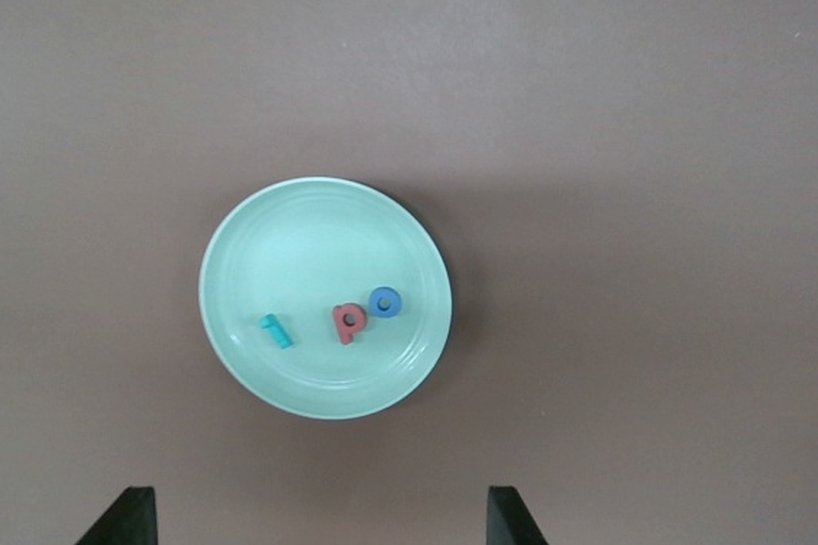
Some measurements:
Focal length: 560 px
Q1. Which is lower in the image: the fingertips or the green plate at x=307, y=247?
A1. The fingertips.

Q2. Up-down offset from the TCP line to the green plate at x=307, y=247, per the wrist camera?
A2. Up by 68 mm.

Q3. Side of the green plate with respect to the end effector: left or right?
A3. Left.

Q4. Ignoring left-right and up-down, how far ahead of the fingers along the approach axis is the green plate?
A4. 289 mm.

